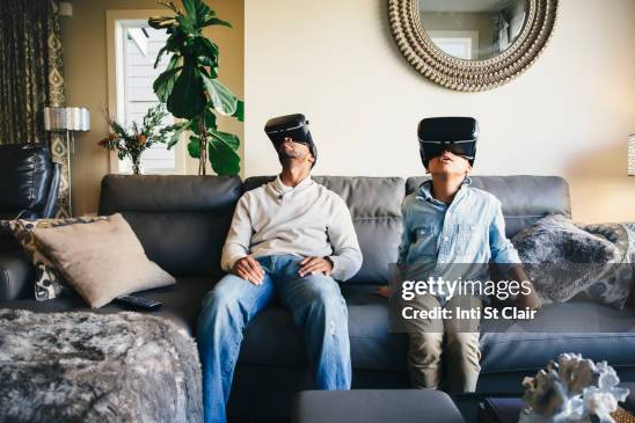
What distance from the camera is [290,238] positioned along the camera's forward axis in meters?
1.73

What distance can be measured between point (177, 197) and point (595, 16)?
2.25 metres

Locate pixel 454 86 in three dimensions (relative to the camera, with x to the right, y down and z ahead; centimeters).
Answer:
(70, -64, 226)

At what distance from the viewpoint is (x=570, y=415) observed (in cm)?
69

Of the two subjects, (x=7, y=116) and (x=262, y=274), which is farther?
(x=7, y=116)

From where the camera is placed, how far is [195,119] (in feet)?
8.34

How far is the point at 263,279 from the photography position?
159cm

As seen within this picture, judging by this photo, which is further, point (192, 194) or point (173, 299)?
point (192, 194)

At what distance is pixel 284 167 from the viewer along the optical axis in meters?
1.85

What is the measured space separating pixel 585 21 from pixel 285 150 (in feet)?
5.60

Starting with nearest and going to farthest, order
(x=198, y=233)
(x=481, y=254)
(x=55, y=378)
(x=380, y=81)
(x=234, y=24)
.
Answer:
(x=55, y=378) → (x=481, y=254) → (x=198, y=233) → (x=380, y=81) → (x=234, y=24)

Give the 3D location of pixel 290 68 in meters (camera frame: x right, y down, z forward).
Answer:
(-0.14, -0.74, 2.31)

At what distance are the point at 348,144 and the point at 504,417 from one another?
1.72 metres

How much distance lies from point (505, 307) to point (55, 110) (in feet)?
13.5

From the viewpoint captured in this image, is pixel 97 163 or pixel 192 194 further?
pixel 97 163

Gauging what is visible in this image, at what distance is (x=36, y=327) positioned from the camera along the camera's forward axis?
115 centimetres

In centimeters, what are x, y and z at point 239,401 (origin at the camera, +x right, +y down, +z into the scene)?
(-26, 63, 146)

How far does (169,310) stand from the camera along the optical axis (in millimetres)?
1474

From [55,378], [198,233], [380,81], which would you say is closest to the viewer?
[55,378]

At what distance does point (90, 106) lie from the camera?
14.5 feet

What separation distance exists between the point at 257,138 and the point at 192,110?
378 mm

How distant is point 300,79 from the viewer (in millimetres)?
2318

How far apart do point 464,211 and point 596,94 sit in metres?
1.37
